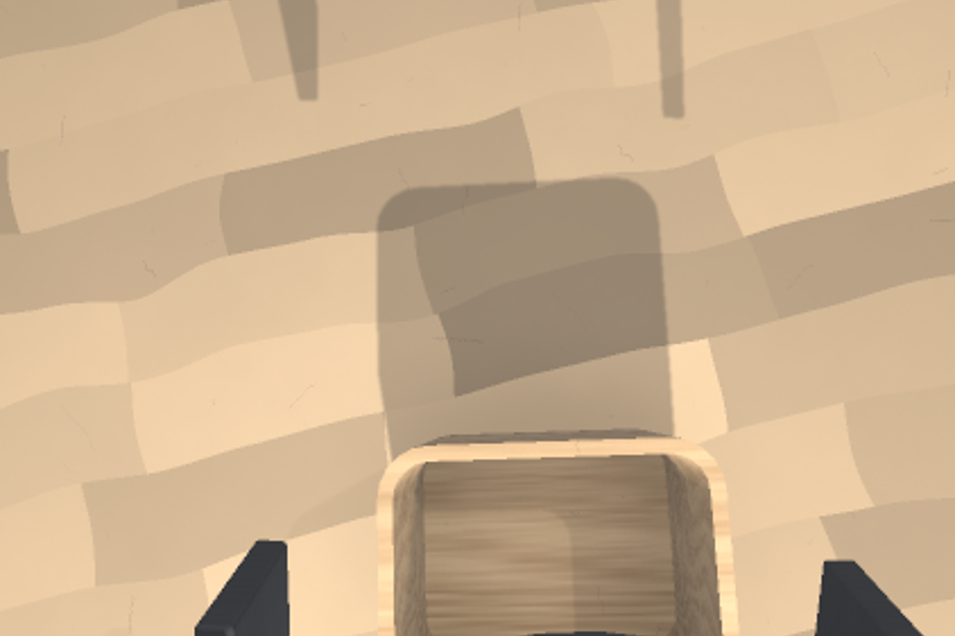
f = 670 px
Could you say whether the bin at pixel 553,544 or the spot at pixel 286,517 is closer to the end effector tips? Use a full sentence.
Between the spot at pixel 286,517 and the bin, the end-of-arm tool is nearest to the bin.

